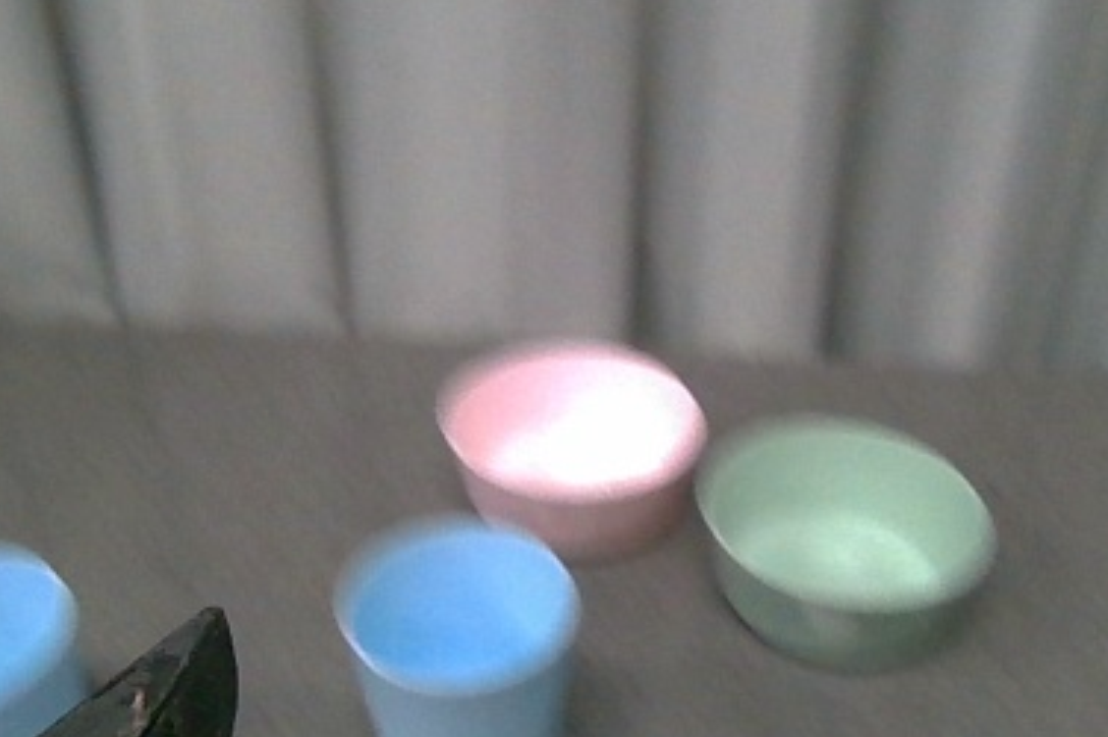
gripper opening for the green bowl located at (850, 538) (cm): 12
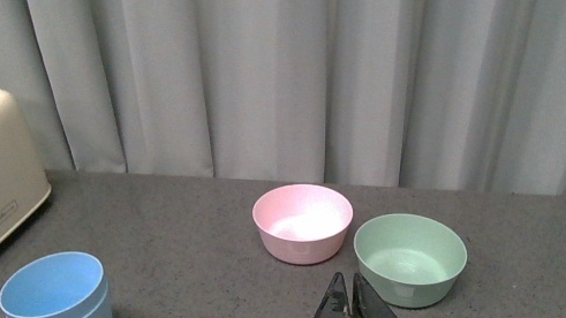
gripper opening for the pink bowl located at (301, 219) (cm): 11
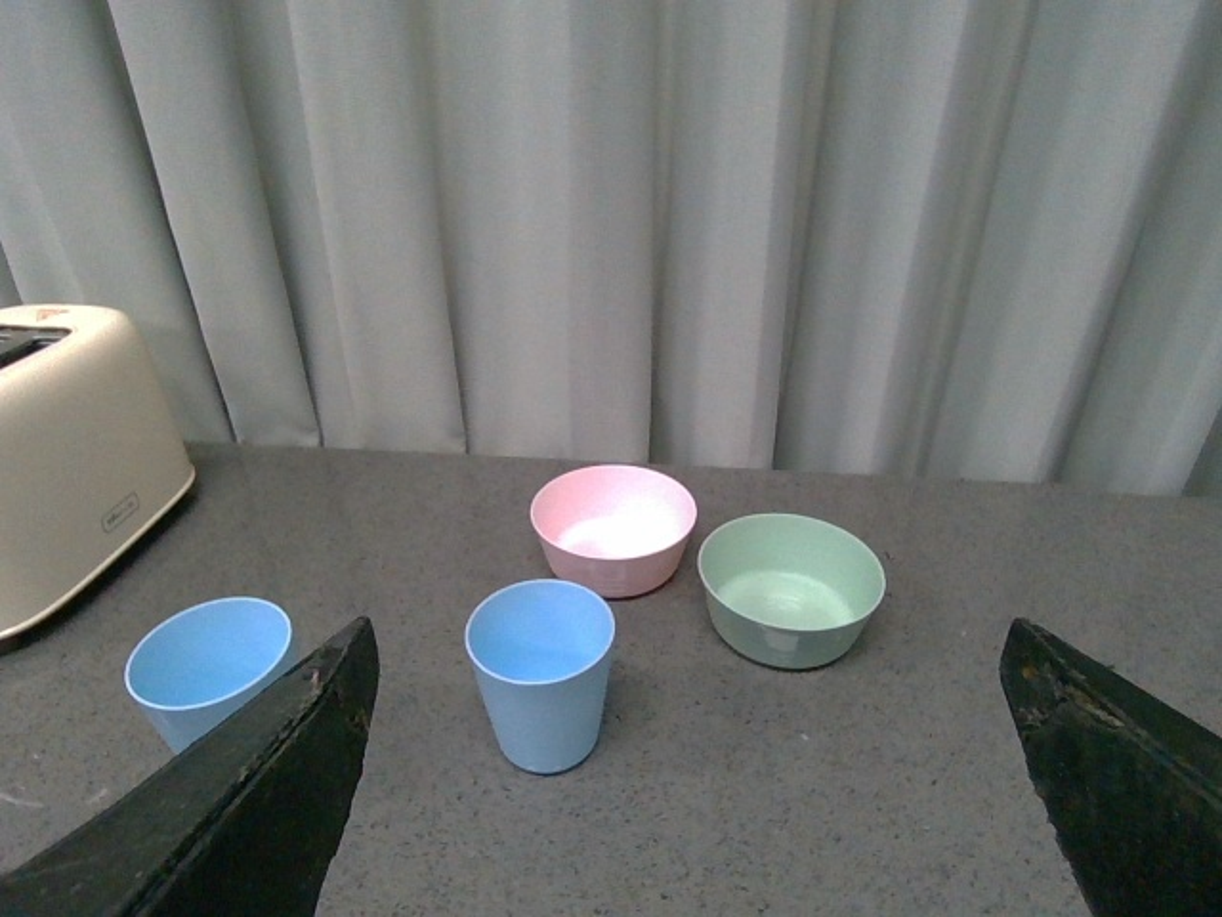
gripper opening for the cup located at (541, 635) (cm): 6
